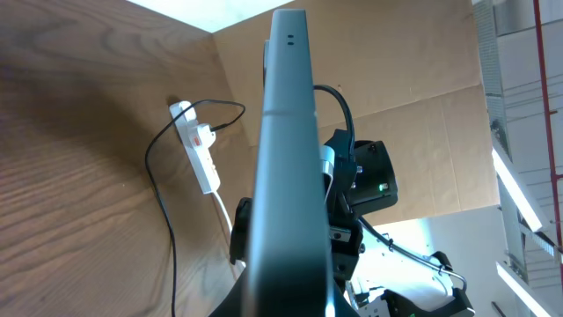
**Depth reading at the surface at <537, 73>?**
276.6cm

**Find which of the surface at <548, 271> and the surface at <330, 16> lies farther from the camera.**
The surface at <548, 271>

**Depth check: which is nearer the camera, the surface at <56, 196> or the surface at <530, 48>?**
The surface at <56, 196>

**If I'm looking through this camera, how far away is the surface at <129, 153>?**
44.9cm

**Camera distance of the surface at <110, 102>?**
43.6cm

